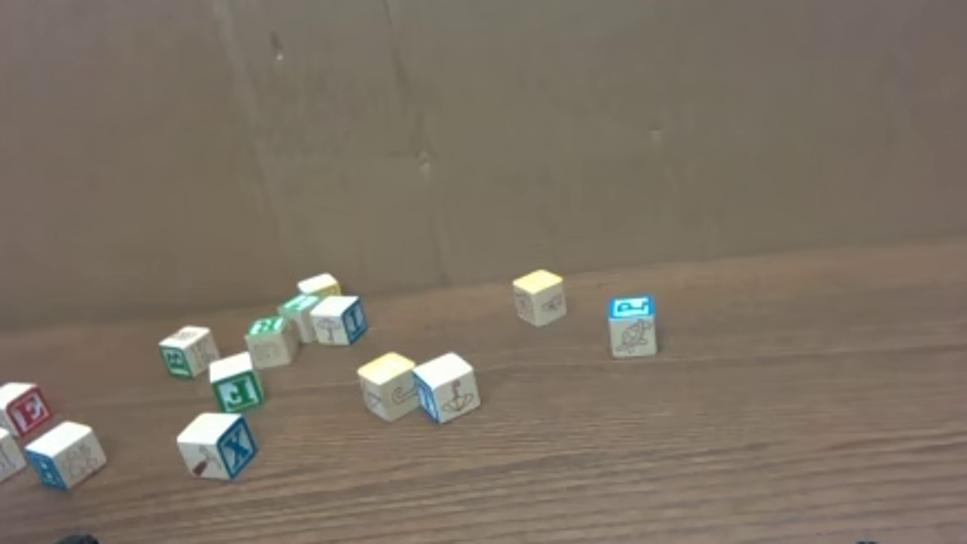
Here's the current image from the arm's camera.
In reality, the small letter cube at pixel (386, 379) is 3.7 cm wide.
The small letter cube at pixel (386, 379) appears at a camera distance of 46.4 cm.
